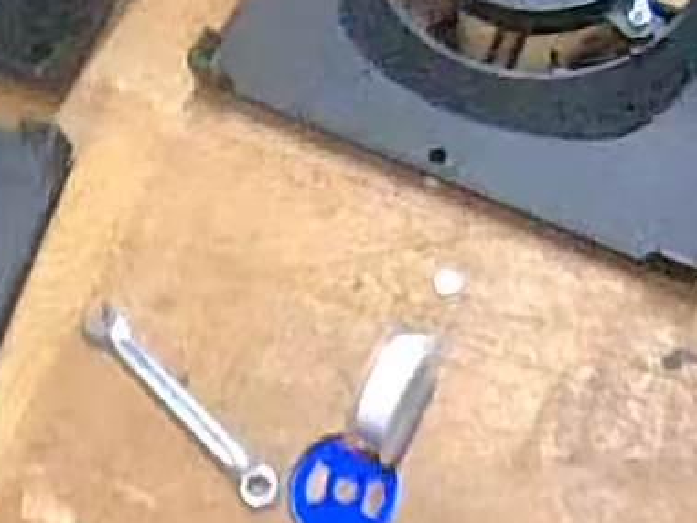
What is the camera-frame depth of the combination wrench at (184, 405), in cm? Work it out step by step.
Edge pixels: (90, 313), (275, 504)
True size across the line of sight ≈ 13.2 cm
Size in pixels = √((275 - 90)² + (504 - 313)²) = 266 px
Focal length ≈ 1240 px
Distance from the camera = focal length · true size / size in pixels = 1240 · 13.2 / 266 = 61.5 cm
